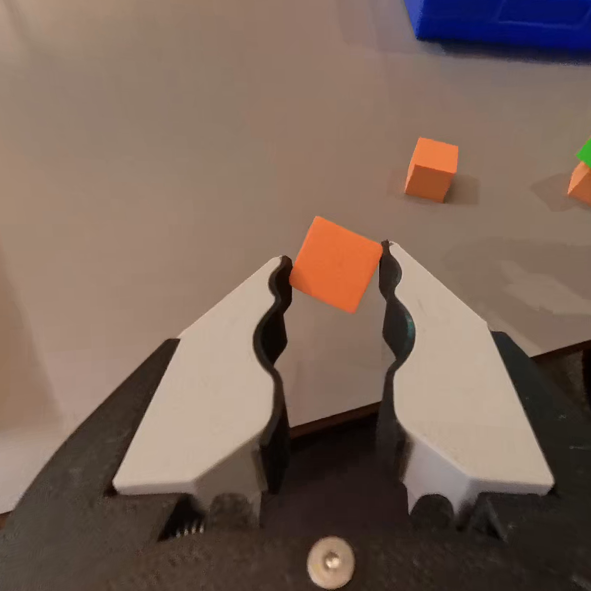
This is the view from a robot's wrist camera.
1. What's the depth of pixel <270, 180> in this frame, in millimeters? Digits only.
252
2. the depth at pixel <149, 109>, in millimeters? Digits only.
278
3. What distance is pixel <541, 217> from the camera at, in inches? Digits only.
9.6
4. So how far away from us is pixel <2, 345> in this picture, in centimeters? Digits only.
19.8
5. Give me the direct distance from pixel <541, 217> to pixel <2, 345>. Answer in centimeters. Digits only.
31.0
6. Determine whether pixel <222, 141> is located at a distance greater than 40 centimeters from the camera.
No
